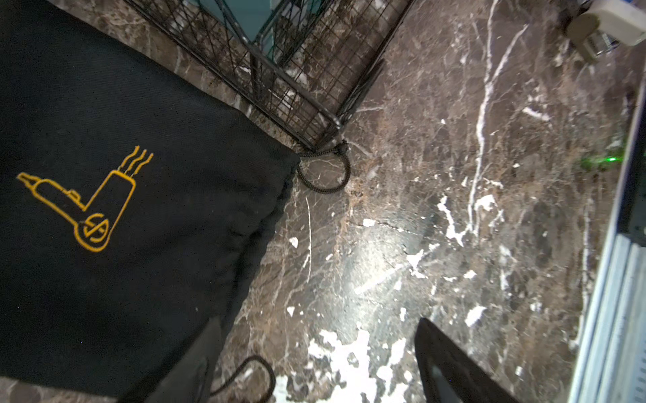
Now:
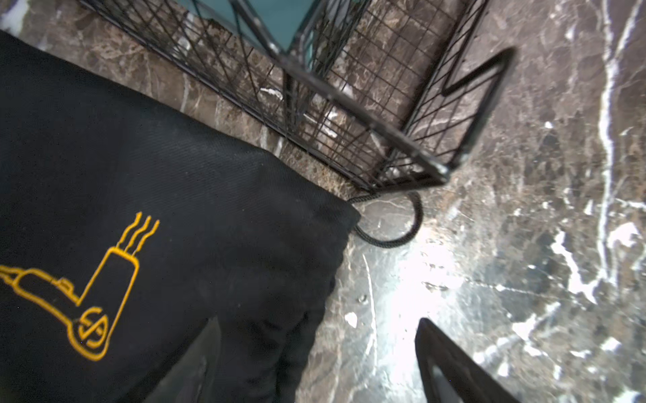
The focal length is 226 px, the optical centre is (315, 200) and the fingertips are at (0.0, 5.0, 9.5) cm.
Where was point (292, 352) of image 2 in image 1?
[248, 257]
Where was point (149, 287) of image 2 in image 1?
[143, 201]
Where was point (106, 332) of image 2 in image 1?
[107, 232]
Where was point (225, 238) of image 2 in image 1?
[203, 170]
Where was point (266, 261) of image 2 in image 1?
[232, 187]
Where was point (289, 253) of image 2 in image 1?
[250, 181]
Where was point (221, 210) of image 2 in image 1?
[202, 149]
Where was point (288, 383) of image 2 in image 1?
[244, 277]
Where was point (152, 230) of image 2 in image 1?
[147, 160]
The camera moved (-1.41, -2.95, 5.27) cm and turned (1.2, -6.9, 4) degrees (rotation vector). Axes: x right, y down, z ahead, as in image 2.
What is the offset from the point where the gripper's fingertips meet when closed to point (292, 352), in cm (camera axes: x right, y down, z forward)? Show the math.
Match in image 1: (248, 257)
Lens distortion: small
Without the rotation = (248, 257) rotated by (-1.2, 6.9, -4) degrees = (281, 264)
Parallax in y = 264 − 352 = -88 px
Pixels from centre = 264 − 200 = 64 px
Depth = (focal length × move down − pixels from centre × move ahead) / parallax = (226 × (-2.95) − 64 × 5.27) / (-88) = (-666.7 − 337.28) / (-88) = -1003.98 / (-88) = 11.4 cm
Right of the camera ≈ -1.2 cm
Down from the camera ≈ 7.2 cm
Offset = (right, down, depth) − fingertips = (-1.2, 7.2, 11.4) − (0.0, 5.0, 9.5) = (-1.2, 2.2, 1.9) cm
Is that point where the fingertips would close? no
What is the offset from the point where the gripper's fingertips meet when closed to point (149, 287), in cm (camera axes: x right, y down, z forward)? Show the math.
Match in image 1: (143, 201)
Lens distortion: small
Without the rotation = (143, 201) rotated by (-1.2, 6.9, -4) degrees = (183, 216)
Parallax in y = 216 − 287 = -71 px
Pixels from centre = 216 − 200 = 16 px
Depth = (focal length × move down − pixels from centre × move ahead) / parallax = (226 × (-2.95) − 16 × 5.27) / (-71) = (-666.7 − 84.32) / (-71) = -751.02 / (-71) = 10.6 cm
Right of the camera ≈ -7.8 cm
Down from the camera ≈ 3.8 cm
Offset = (right, down, depth) − fingertips = (-7.8, 3.8, 10.6) − (0.0, 5.0, 9.5) = (-7.8, -1.2, 1.1) cm
Is that point where the fingertips would close? no
